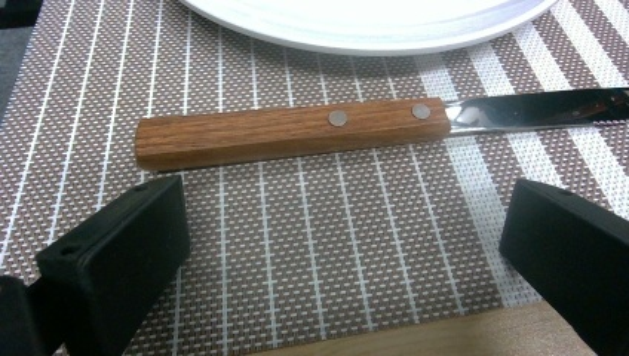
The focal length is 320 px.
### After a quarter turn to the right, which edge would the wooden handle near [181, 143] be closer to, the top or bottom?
top

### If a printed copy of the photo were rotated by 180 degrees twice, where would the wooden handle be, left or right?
left

